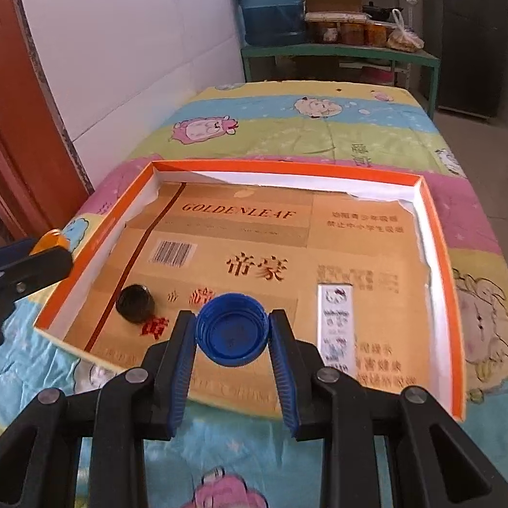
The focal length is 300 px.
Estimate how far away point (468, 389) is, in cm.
13.6
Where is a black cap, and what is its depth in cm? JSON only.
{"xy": [135, 301], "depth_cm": 22.0}
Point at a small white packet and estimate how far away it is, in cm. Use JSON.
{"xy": [335, 322], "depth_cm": 18.2}
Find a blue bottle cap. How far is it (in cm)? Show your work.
Position in the image: (232, 335)
Edge pixels: (228, 367), (236, 292)
Size in pixels = sqrt((236 - 228)^2 + (367 - 292)^2) = 75 px
Real size ≈ 3.1 cm
Distance = focal length * real size / size in pixels = 300 * 3.1 / 75 = 12.4 cm
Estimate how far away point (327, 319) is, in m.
0.186
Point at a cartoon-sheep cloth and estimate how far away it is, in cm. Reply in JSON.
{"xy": [309, 131], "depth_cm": 40.4}
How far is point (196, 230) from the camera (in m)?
0.278
